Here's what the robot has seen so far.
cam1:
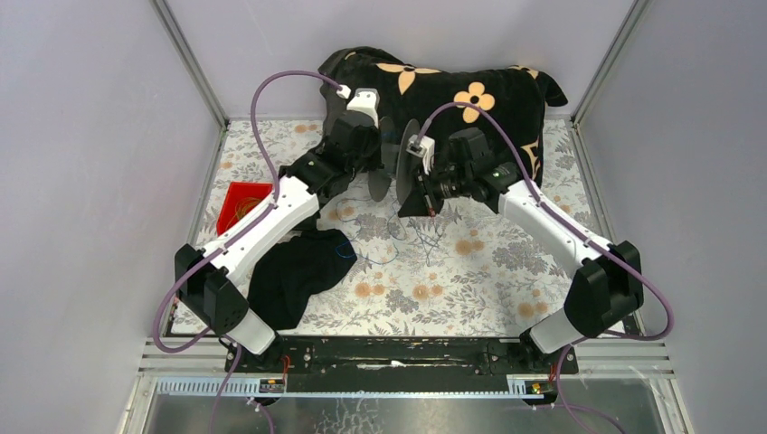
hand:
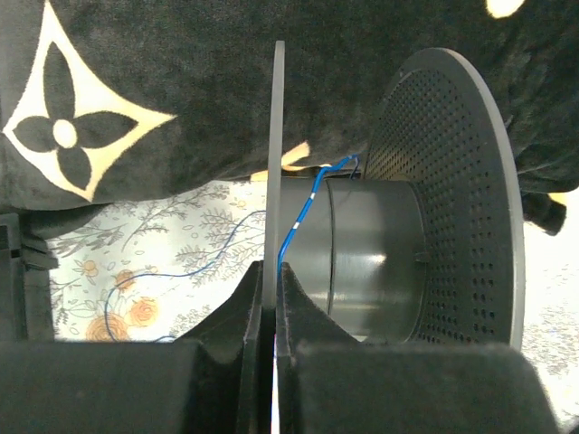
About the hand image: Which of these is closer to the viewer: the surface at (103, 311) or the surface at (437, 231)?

the surface at (437, 231)

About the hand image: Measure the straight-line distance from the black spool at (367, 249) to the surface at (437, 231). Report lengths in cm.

2.7 centimeters

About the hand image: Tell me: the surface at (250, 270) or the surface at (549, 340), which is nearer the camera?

the surface at (250, 270)

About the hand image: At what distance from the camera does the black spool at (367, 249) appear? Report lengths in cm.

15.7 centimeters

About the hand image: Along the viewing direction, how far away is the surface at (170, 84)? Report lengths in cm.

27.6 centimeters

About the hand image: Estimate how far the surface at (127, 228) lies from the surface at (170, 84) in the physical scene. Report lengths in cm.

18.8 centimeters

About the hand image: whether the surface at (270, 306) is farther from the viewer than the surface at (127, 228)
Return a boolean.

false

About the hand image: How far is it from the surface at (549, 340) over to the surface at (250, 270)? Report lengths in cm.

47.2 centimeters

